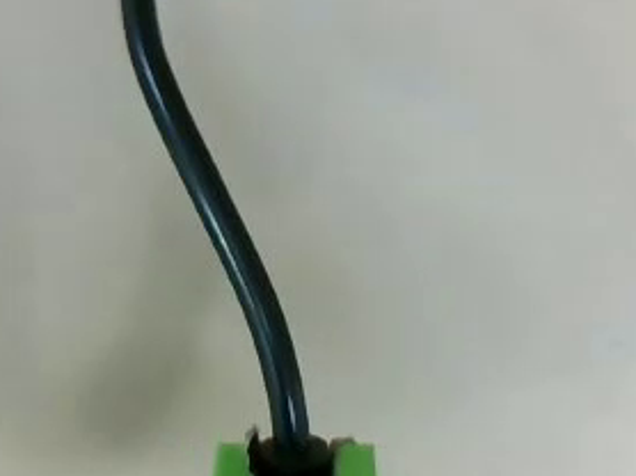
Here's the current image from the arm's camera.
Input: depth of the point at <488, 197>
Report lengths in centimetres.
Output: Around 24.8 cm
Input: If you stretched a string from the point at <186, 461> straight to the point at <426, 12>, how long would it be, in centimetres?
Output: Around 15.5 cm
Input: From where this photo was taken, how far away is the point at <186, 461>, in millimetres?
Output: Around 253 mm
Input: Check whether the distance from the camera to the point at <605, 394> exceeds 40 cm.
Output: No
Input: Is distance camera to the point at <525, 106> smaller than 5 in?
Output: No
